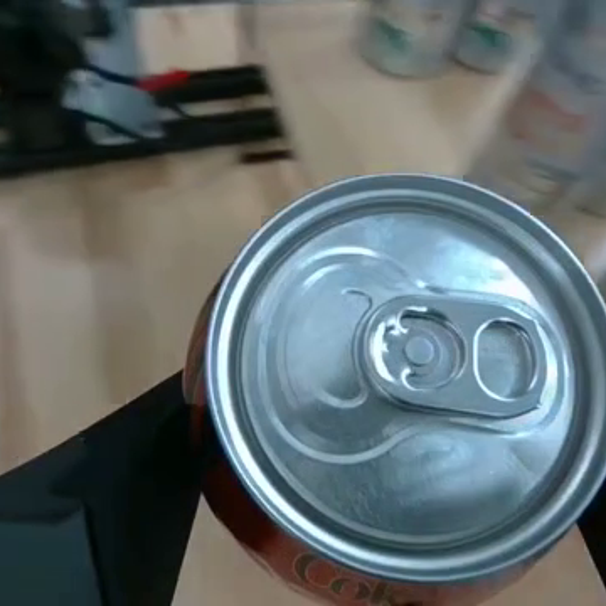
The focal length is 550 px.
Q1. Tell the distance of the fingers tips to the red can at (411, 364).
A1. approx. 1.7 in

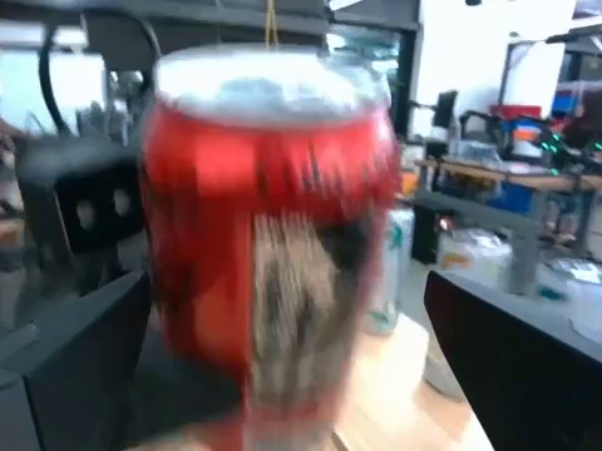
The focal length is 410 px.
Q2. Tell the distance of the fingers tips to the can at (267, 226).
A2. approx. 1.4 in

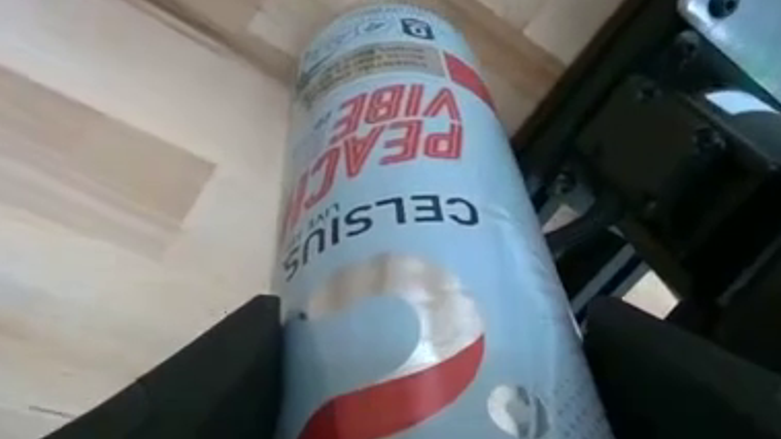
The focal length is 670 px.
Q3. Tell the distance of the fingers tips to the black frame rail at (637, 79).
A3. approx. 4.8 in

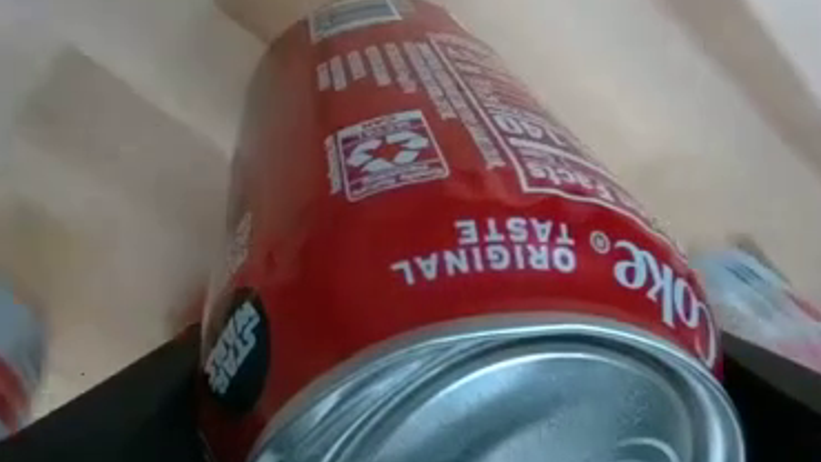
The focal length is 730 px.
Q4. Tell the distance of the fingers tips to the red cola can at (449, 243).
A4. approx. 1.7 in

